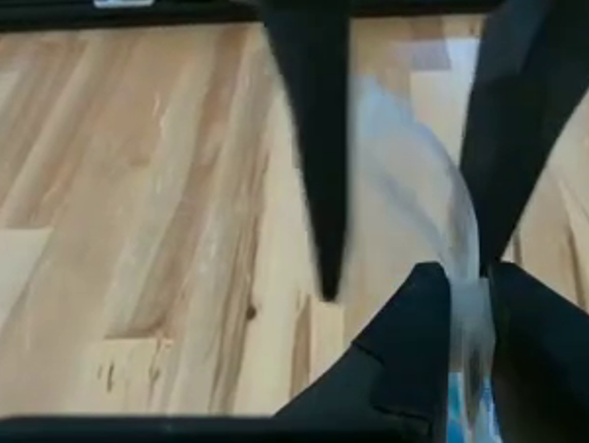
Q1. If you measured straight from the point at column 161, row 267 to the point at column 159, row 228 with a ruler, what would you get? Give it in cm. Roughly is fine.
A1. 3 centimetres.

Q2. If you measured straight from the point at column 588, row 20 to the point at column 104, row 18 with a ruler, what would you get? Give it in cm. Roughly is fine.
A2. 52 centimetres.

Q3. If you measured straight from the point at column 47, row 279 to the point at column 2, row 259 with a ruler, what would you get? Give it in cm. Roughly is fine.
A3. 4 centimetres.

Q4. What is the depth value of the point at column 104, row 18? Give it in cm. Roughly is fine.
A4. 57 centimetres.

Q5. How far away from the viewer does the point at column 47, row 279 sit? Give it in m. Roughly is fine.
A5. 0.39 metres.

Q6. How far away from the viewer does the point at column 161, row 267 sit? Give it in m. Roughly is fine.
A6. 0.39 metres.

